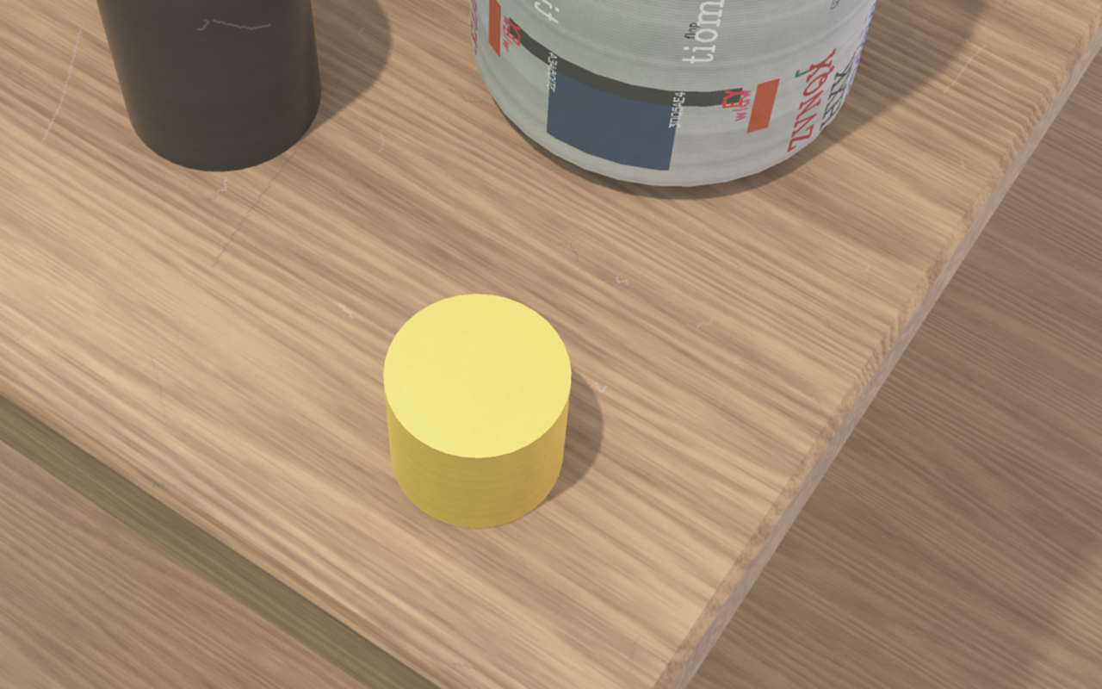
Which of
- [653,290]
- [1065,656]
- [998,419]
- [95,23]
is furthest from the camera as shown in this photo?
[998,419]

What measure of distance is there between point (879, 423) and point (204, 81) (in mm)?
1000

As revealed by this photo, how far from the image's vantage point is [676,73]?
0.902 feet

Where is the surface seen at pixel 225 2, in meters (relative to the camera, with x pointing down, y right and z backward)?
(-0.054, -0.052, -0.270)

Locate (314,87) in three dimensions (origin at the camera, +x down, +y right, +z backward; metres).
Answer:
(-0.047, -0.043, -0.308)

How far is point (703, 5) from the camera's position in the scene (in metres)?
0.26

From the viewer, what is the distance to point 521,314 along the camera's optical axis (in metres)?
0.26

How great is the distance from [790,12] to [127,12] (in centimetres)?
10.6

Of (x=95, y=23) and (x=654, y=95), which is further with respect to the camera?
(x=95, y=23)

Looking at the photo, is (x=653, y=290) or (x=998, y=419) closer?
(x=653, y=290)

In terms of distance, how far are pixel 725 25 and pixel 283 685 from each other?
0.92 metres

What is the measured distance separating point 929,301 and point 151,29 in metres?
0.15

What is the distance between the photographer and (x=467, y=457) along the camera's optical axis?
251 mm

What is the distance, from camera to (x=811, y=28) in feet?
0.90

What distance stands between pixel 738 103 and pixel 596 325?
0.148ft

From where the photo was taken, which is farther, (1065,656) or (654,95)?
(1065,656)

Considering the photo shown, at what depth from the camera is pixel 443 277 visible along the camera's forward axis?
0.30 meters

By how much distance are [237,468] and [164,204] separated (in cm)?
5.5

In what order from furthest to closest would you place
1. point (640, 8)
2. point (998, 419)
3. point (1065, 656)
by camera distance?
point (998, 419)
point (1065, 656)
point (640, 8)

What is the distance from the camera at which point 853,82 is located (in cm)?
32.3

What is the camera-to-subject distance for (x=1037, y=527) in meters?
1.20

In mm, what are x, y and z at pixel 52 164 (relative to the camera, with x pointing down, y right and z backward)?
(-32, -90, -306)

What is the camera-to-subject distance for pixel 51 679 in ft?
3.65
